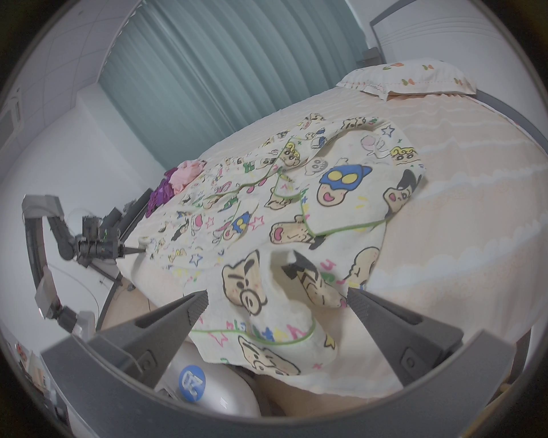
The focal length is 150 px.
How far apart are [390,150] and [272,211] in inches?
7.02

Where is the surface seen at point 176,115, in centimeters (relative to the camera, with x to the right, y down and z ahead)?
(-126.7, -134.8, 144.7)

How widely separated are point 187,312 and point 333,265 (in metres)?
0.097

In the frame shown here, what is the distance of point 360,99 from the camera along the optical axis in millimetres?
377

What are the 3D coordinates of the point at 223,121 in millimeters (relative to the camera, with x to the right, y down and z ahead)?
(-585, -1145, 1484)

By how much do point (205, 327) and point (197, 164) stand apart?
84.2 cm

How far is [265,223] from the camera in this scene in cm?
18.5

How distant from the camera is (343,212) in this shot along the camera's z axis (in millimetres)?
118

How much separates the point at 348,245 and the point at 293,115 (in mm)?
716

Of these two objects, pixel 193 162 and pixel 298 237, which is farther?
pixel 193 162

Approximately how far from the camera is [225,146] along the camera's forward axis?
35.81 inches

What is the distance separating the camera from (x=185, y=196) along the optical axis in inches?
18.86

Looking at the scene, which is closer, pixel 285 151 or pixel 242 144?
pixel 285 151

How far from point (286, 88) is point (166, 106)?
5.042 feet

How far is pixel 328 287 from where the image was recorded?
90 millimetres

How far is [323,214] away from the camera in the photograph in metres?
0.129

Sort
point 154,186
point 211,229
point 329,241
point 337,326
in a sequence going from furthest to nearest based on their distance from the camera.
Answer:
point 154,186, point 211,229, point 329,241, point 337,326

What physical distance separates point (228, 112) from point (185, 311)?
1888 mm

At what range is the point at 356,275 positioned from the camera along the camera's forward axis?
8.8cm

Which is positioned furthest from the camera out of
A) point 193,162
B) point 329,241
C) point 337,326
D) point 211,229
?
point 193,162

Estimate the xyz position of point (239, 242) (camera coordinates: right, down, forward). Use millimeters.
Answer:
(-40, 28, 171)

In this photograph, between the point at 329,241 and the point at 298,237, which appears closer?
the point at 329,241

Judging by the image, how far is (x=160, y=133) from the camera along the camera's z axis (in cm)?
165.3
